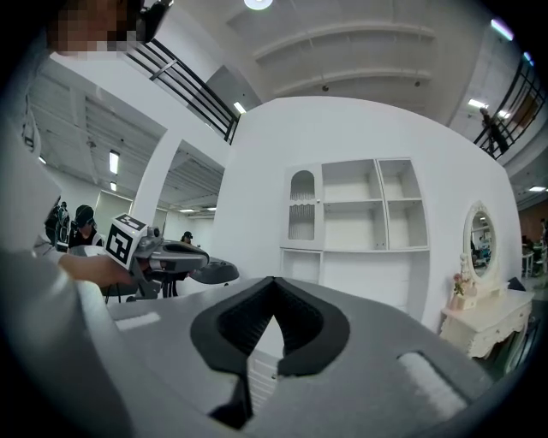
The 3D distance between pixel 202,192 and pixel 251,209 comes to 2.50 m.
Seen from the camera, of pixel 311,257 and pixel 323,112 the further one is pixel 323,112.
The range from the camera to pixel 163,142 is 1.01 m.
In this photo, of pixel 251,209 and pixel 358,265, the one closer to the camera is pixel 358,265.
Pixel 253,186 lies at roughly 1.42 m from the camera.
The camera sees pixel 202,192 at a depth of 3.16 m.
